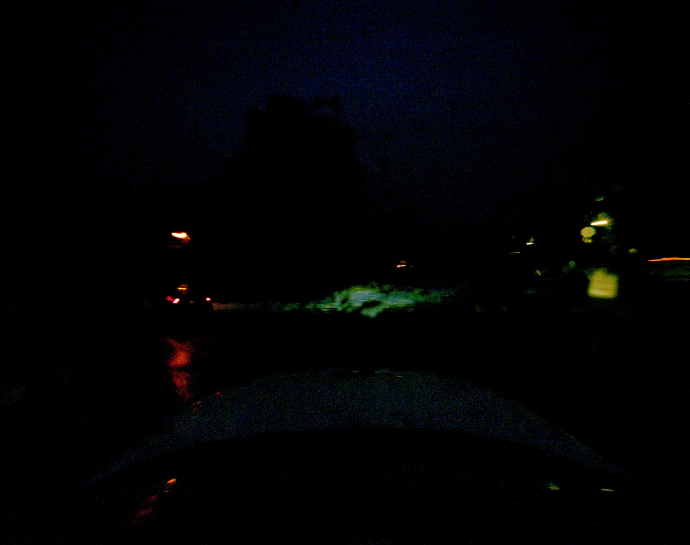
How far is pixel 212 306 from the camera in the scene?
1082cm

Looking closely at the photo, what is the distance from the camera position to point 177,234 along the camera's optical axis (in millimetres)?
22875

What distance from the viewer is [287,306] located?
14.0m

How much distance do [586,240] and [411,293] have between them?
2136 inches

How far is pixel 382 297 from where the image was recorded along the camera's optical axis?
14.2 metres

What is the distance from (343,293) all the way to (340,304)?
3.49m

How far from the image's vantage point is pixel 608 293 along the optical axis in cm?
1086

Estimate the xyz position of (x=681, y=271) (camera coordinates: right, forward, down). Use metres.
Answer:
(21.08, 16.41, 0.06)

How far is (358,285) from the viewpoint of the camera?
16444mm

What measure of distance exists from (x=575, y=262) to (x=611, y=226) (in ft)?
30.2

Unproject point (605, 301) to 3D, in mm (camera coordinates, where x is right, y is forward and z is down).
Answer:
(9049, 9136, 1055)

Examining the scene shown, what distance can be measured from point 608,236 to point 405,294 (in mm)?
44825

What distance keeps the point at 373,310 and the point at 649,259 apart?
19.6m

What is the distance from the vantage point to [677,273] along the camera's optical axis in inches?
647

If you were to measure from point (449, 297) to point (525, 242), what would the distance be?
93.0 feet

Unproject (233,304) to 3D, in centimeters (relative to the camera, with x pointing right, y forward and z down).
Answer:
(-810, 1804, 231)

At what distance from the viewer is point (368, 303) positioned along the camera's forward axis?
12.3 metres

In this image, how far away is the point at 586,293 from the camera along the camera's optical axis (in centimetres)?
1137
